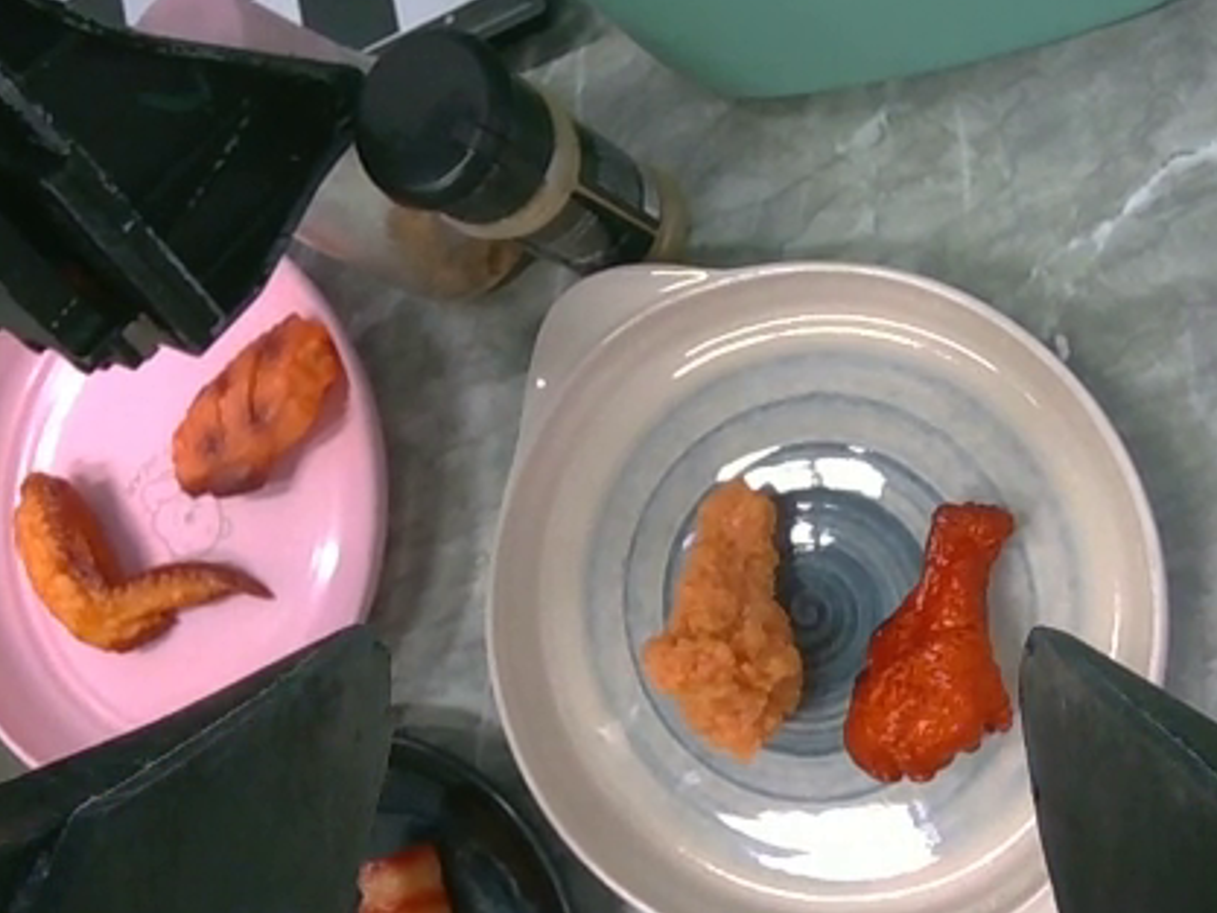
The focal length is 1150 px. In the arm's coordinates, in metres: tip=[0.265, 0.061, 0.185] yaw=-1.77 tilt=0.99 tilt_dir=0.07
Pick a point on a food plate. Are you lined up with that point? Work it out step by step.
Food plate: at (868, 395)
Spot straight below the gripper: (948, 613)
Offset right in the picture ≈ -0.025 m
Offset up in the picture ≈ 0.059 m
Picture right, in the arm's axes = (cos(yaw), sin(yaw)) = (cos(-1.77), sin(-1.77)) = (-0.198, -0.980)
Picture up, in the arm's axes = (-sin(yaw), cos(yaw)) = (0.980, -0.198)
Move = offset right × picture right + offset up × picture up = -0.025 × (-0.198, -0.980) + 0.059 × (0.980, -0.198) = (0.063, 0.013) m
Goal = tip + move = (0.265, 0.061) + (0.063, 0.013) = (0.328, 0.074) m
Length of the move = √(0.063² + 0.013²) = 0.064 m
Lined up (within 0.02 m)? 0.064 ≥ 0.02, so no
